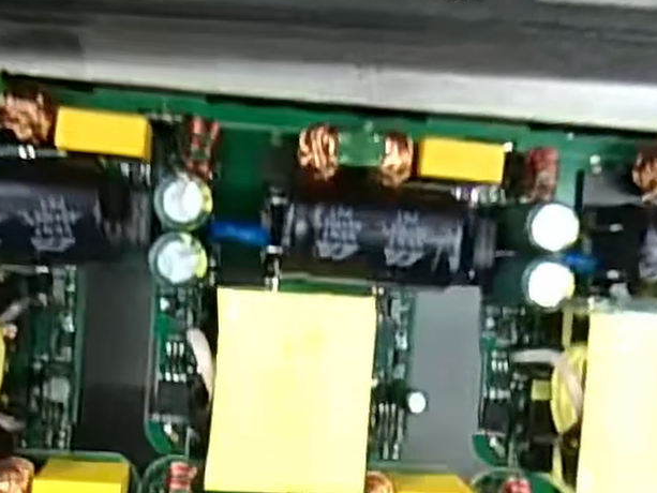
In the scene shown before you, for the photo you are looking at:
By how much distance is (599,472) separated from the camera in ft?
0.402

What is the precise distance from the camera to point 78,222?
0.117 metres

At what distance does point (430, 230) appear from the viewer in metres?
0.125

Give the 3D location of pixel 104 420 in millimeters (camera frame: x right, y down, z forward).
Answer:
(-36, 28, 135)

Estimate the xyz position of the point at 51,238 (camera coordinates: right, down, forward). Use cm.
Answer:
(-3.8, -0.1, 11.8)

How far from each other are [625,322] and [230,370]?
56mm

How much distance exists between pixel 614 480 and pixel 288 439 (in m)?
0.047

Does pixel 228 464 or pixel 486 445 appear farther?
pixel 486 445

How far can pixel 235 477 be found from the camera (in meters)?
0.117

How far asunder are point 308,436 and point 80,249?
41 mm

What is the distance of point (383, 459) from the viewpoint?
0.464ft

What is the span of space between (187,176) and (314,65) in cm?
2.9

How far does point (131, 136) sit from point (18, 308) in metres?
0.031

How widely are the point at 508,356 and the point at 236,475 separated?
0.169 feet

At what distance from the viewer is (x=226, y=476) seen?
117mm

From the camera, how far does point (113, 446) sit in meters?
0.135

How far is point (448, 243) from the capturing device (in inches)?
4.91

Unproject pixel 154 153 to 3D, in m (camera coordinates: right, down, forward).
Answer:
(-0.028, -0.015, 0.135)

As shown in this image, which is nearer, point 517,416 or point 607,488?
point 607,488

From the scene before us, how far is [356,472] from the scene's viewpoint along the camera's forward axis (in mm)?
118
